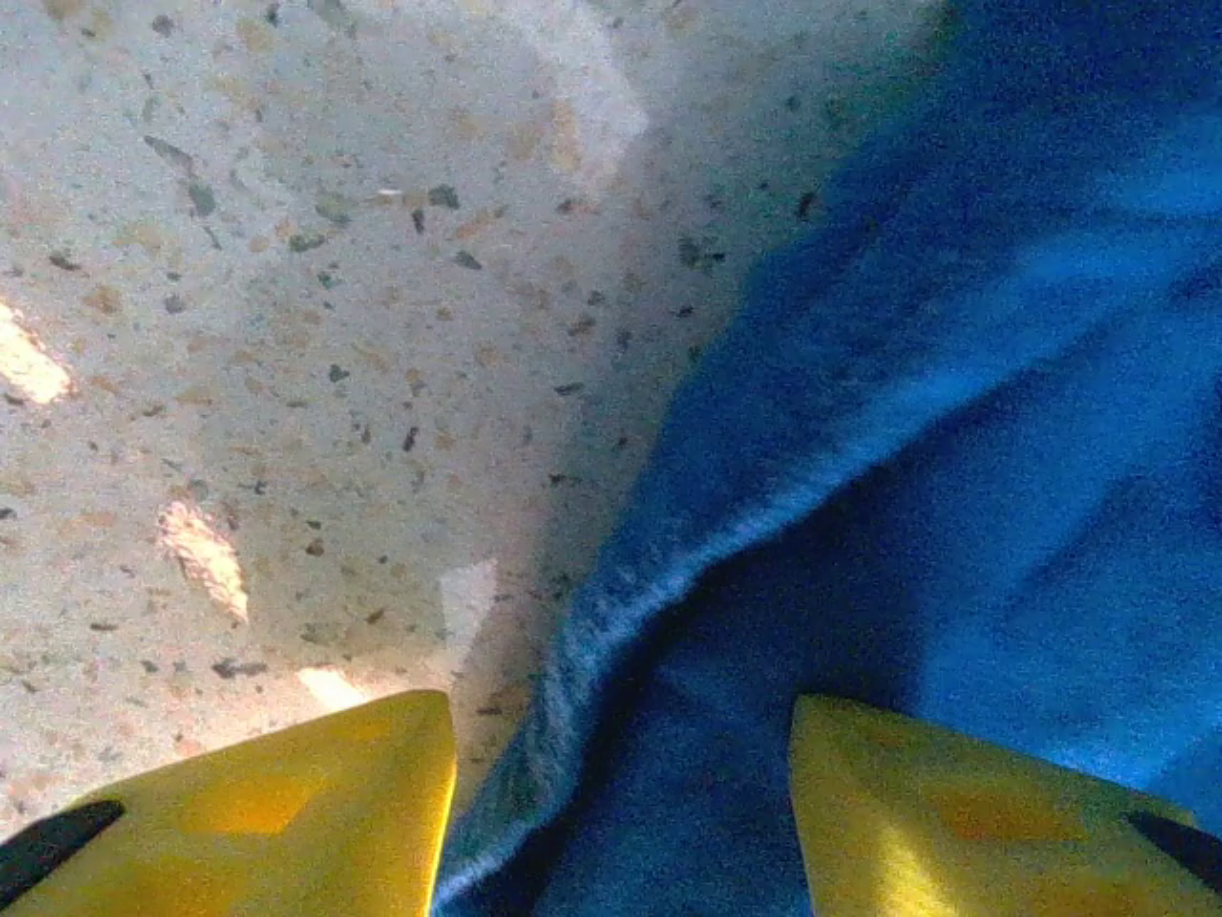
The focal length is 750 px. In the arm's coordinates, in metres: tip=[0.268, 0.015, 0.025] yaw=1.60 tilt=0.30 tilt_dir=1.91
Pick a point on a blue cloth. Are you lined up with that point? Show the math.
Blue cloth: at (927, 495)
Where the gripper would land: (607, 696)
Error right in the picture ~ 0.044 m
Error up in the picture ~ 0.025 m
Picture right, in the arm's axes = (cos(yaw), sin(yaw)) = (cos(1.60), sin(1.60)) = (-0.029, 1.000)
Picture up, in the arm's axes = (-sin(yaw), cos(yaw)) = (-1.000, -0.029)
Move = error right * picture right + error up * picture up = 0.044 * (-0.029, 1.000) + 0.025 * (-1.000, -0.029) = (-0.026, 0.043) m
Goal = tip + move = (0.268, 0.015) + (-0.026, 0.043) = (0.242, 0.058) m
Distance to move = sqrt((-0.026)**2 + 0.043**2) = 0.050 m
Lined up (within 0.02 m)? 0.050 >= 0.02, so no
